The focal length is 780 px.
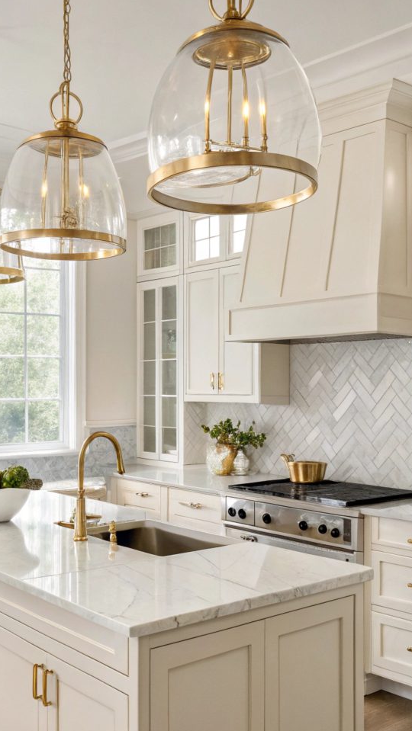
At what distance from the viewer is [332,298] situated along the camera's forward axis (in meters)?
3.99

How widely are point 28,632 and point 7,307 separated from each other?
11.1 ft

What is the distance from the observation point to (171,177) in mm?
1684

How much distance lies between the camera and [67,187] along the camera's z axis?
7.81 ft

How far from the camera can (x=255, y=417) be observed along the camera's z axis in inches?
209

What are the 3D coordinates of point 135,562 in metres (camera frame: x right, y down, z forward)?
(-0.22, 0.61, 2.47)

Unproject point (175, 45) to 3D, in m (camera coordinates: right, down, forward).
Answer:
(-0.15, -1.53, 3.63)

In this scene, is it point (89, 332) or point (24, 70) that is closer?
point (24, 70)

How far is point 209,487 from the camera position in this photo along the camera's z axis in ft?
15.3

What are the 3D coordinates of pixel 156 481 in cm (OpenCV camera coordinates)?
(-32, 74, 504)

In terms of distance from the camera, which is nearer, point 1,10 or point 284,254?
point 1,10

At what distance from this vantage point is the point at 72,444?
18.8 ft

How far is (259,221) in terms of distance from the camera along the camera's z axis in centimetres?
450

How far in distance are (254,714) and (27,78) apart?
3273 millimetres

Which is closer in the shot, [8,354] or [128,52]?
[128,52]

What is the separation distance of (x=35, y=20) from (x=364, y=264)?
1912 mm

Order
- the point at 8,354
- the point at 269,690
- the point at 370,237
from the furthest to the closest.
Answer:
the point at 8,354 → the point at 370,237 → the point at 269,690

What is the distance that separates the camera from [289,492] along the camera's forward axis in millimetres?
4145

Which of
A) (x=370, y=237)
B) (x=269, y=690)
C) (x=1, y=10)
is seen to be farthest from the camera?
(x=370, y=237)

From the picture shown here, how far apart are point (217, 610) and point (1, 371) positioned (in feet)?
12.2

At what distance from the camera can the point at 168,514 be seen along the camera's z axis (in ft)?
16.4

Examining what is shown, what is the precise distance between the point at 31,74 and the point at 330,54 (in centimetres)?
153

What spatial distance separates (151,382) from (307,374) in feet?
4.90
